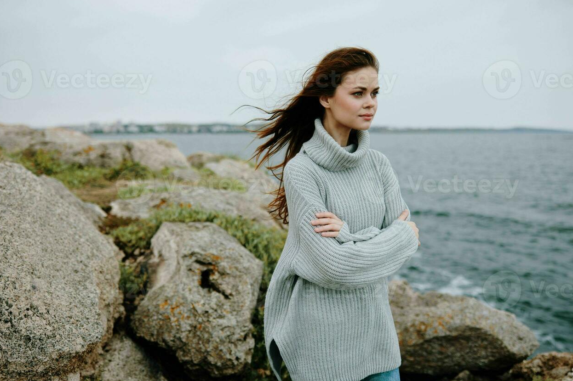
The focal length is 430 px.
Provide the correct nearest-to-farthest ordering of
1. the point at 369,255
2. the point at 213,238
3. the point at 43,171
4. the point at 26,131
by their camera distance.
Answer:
the point at 369,255, the point at 213,238, the point at 43,171, the point at 26,131

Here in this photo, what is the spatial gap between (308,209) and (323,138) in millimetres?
601

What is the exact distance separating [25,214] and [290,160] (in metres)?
2.41

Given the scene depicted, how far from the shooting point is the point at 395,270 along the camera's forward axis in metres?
2.96

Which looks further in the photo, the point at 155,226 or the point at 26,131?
the point at 26,131

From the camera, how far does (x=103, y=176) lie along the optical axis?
11190 mm

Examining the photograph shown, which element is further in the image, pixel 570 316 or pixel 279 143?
pixel 570 316

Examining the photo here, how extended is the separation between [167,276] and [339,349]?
2.48 m

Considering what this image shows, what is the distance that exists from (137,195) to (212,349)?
474cm

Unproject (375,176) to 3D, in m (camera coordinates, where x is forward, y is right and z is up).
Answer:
(3.39, 0.70, 0.11)

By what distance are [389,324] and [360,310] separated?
0.36 m

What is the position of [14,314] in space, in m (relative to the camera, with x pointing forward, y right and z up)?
(2.96, -1.88, -0.86)

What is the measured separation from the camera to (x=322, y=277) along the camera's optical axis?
112 inches

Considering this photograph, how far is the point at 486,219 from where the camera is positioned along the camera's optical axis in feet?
84.6

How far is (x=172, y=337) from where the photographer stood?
4.29 metres

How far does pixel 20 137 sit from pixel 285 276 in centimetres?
1420

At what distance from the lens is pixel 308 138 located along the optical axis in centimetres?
373

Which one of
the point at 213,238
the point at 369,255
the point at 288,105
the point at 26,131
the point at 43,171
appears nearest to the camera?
the point at 369,255

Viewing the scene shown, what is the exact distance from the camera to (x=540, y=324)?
37.5 ft

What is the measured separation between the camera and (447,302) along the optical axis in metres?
6.89

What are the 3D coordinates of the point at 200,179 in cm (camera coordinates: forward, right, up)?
(1063, -214, 28)

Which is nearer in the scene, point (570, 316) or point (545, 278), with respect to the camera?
point (570, 316)

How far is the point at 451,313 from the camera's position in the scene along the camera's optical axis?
6327mm
